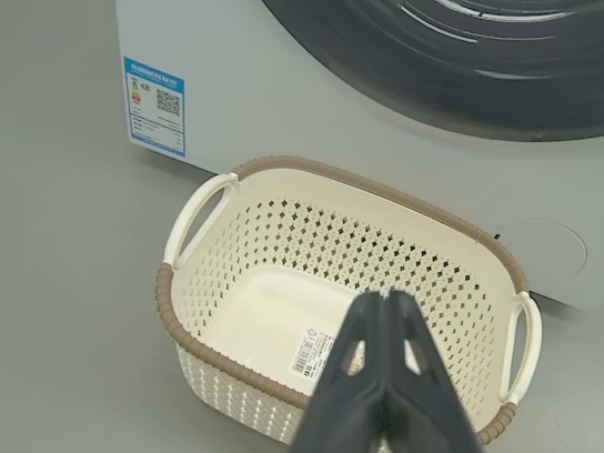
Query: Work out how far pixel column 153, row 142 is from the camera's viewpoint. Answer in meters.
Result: 0.658 meters
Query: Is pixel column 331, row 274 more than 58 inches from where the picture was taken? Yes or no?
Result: No
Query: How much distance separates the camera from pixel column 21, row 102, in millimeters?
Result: 726 millimeters
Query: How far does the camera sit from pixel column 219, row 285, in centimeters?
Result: 54.7 centimeters
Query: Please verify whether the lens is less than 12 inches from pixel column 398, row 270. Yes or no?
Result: No
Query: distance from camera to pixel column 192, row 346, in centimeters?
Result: 40.1 centimeters
